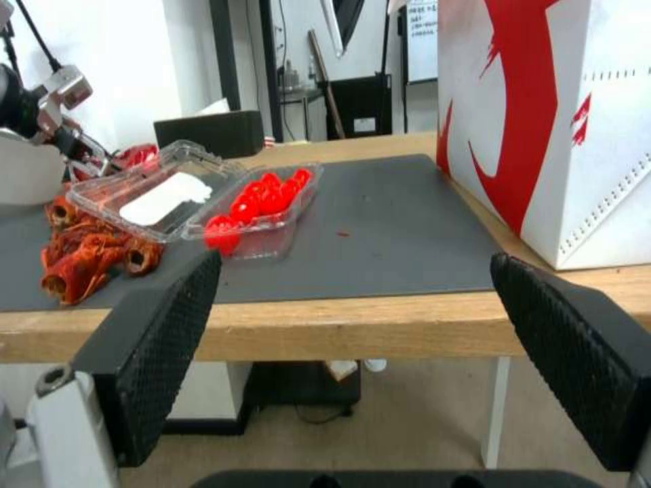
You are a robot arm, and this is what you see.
**Question:** Depth estimate for the point at (586,261), please.
A. 0.230 meters B. 0.441 meters C. 0.120 meters D. 0.063 meters
**Answer:** A

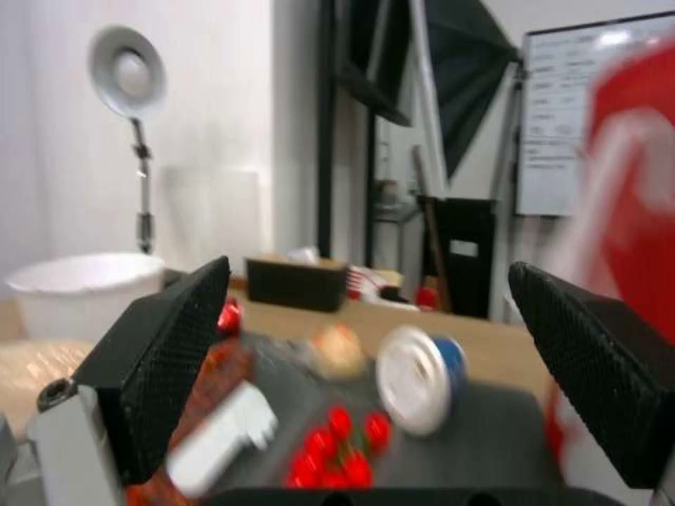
**Question:** Depth estimate for the point at (532,24), please.
A. 1.150 meters B. 0.587 meters C. 2.254 meters D. 4.418 meters
**Answer:** C

